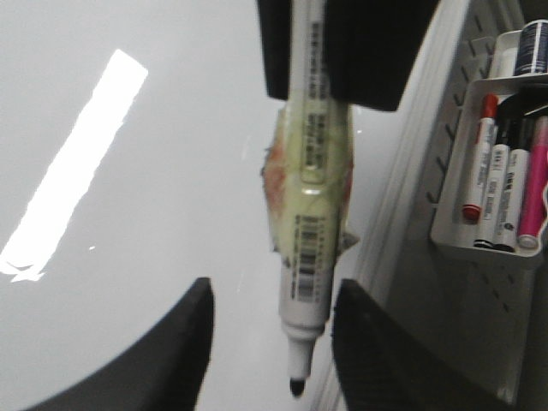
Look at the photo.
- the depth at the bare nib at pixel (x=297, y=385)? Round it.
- About 13 cm.
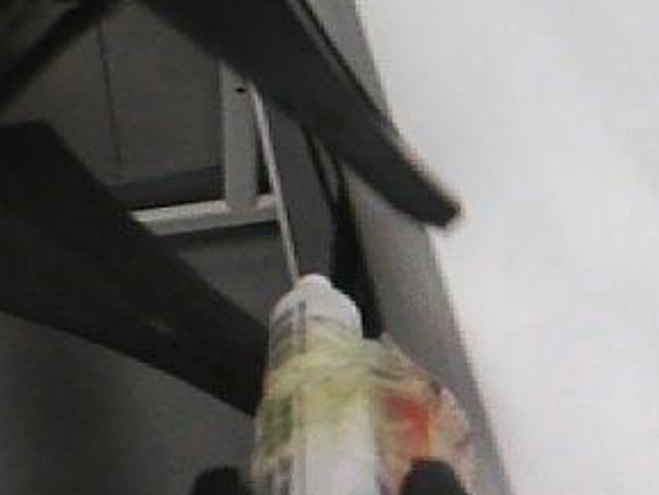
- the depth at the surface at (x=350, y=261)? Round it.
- About 32 cm.
